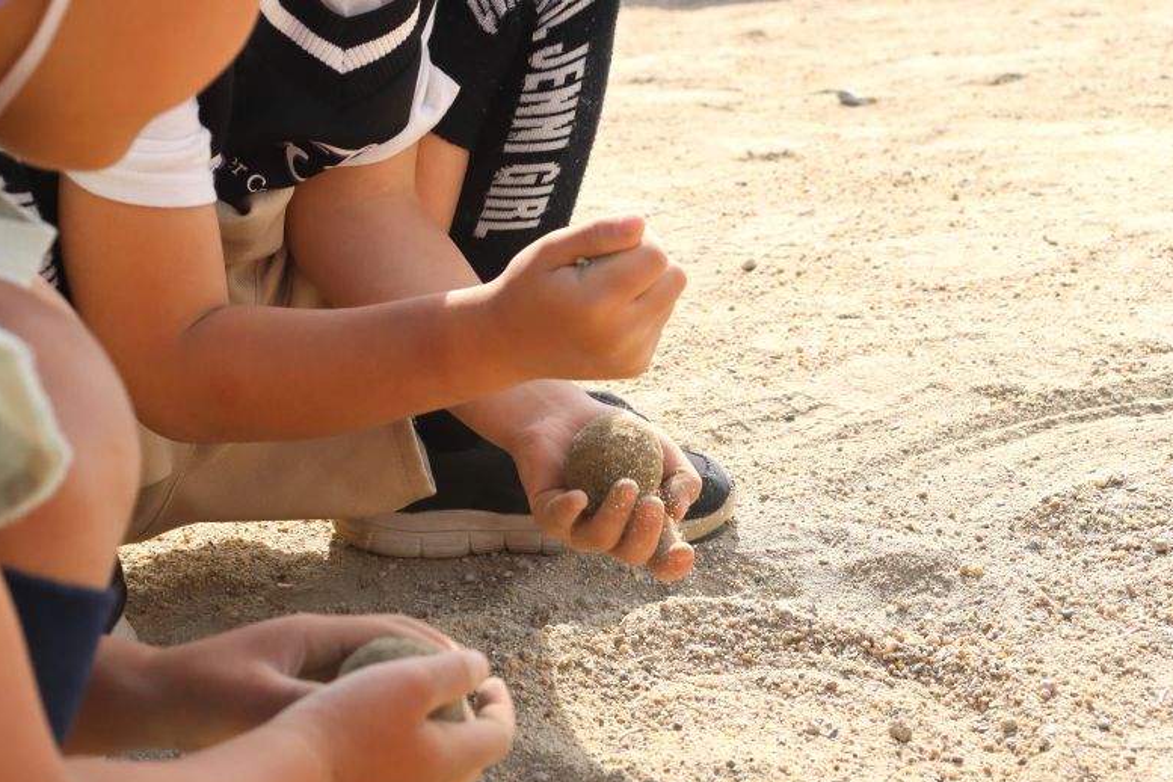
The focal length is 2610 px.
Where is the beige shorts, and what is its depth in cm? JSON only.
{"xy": [274, 464], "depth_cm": 126.4}
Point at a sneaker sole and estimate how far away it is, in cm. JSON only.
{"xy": [477, 532], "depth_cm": 132.7}
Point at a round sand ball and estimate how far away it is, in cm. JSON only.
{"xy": [397, 654], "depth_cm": 90.7}
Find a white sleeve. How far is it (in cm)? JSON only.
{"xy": [160, 165], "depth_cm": 108.8}
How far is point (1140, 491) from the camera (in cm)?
131.3
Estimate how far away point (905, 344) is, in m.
1.526
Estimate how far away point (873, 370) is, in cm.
149.4
